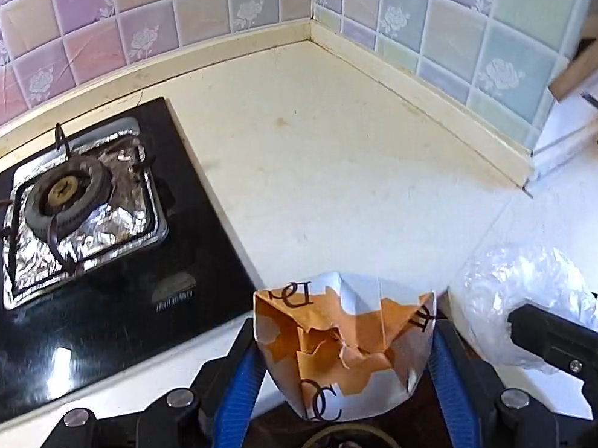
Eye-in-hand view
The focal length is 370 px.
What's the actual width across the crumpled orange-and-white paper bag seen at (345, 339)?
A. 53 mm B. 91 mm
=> A. 53 mm
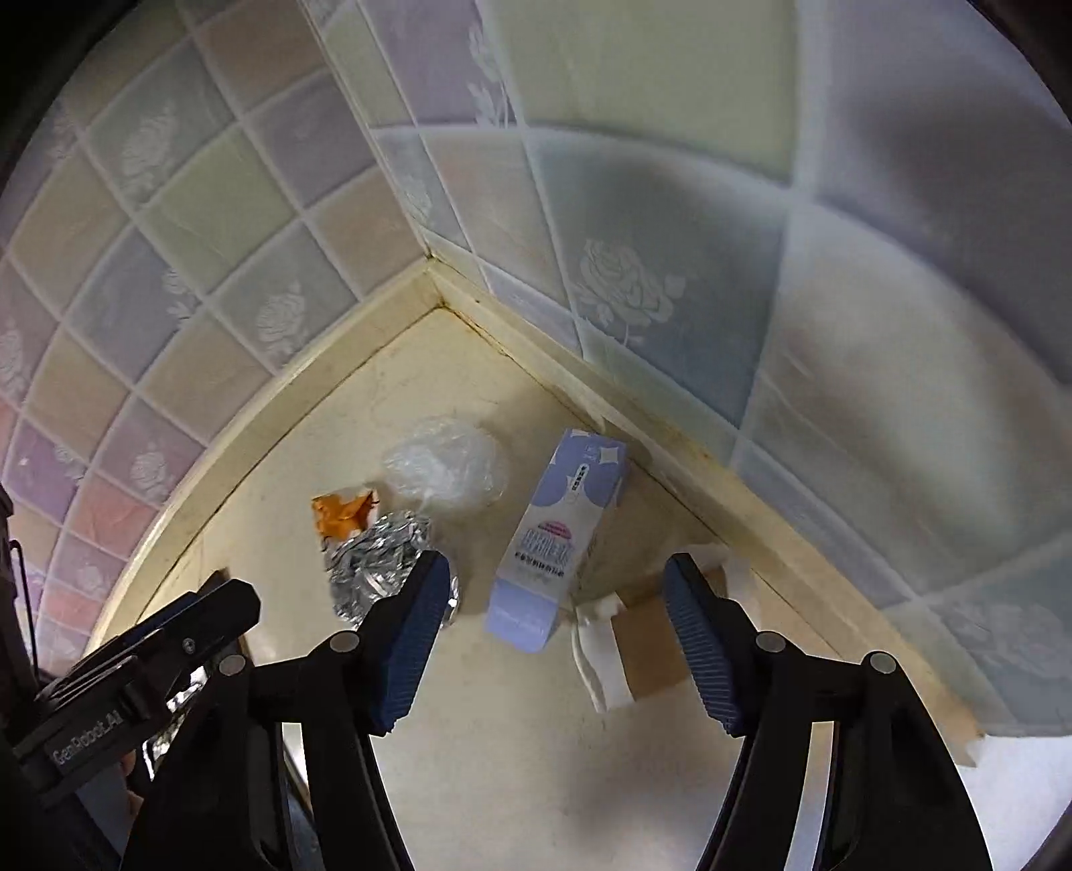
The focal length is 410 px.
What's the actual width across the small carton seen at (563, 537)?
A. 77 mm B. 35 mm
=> B. 35 mm
